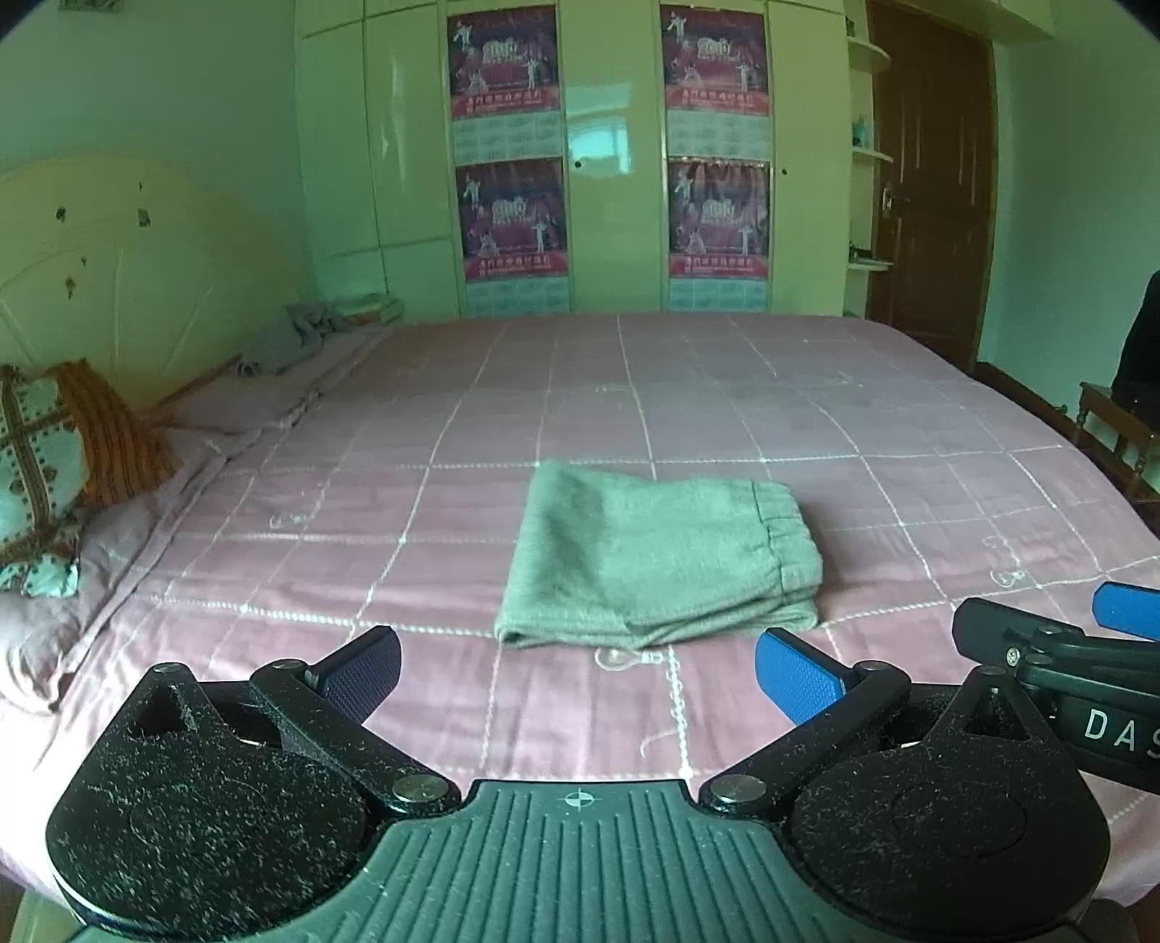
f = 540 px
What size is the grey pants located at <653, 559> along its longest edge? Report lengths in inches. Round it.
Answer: 12 in
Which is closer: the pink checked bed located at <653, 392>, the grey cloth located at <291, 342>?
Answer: the pink checked bed
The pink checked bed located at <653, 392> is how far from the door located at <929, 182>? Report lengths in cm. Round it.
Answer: 236 cm
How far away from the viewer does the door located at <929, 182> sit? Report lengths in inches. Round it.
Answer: 76 in
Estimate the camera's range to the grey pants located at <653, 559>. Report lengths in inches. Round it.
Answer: 20 in
